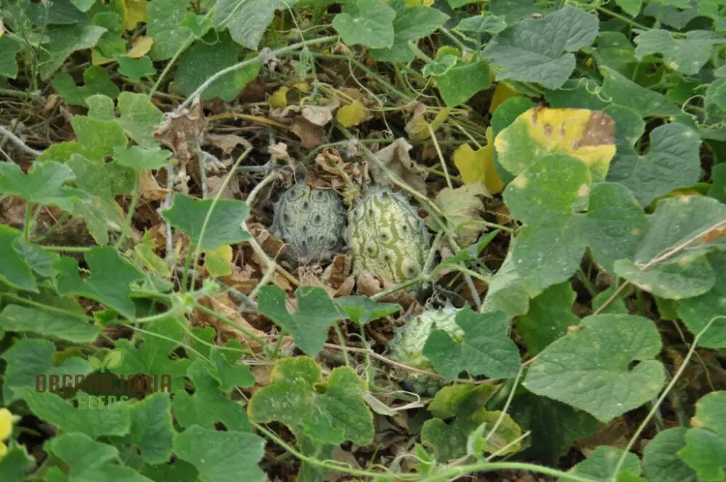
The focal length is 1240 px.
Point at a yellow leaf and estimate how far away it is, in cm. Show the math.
Location: (558, 138)
Opposite edges: (494, 141), (613, 136)
Apparent size = √((613 - 494)² + (141 - 136)²) = 119 px
Physical size ≈ 11.5 cm
Depth = focal length × physical size / apparent size = 1240 × 11.5 / 119 = 119.8 cm
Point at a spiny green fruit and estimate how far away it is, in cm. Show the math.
Location: (387, 237)
Opposite edges: (367, 193), (406, 279)
Apparent size = √((406 - 367)² + (279 - 193)²) = 94 px
Physical size ≈ 9.9 cm
Depth = focal length × physical size / apparent size = 1240 × 9.9 / 94 = 130.6 cm
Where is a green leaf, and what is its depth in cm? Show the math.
Location: (600, 366)
Opposite edges: (523, 384), (658, 352)
Apparent size = √((658 - 523)² + (384 - 352)²) = 139 px
Physical size ≈ 11.9 cm
Depth = focal length × physical size / apparent size = 1240 × 11.9 / 139 = 106.2 cm
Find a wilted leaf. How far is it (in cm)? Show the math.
Location: (462, 211)
Opposite edges: (459, 187), (465, 247)
Apparent size = √((465 - 459)² + (247 - 187)²) = 60 px
Physical size ≈ 6.4 cm
Depth = focal length × physical size / apparent size = 1240 × 6.4 / 60 = 132.3 cm
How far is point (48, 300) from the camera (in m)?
1.064
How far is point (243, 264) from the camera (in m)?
1.270
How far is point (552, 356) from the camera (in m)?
1.075
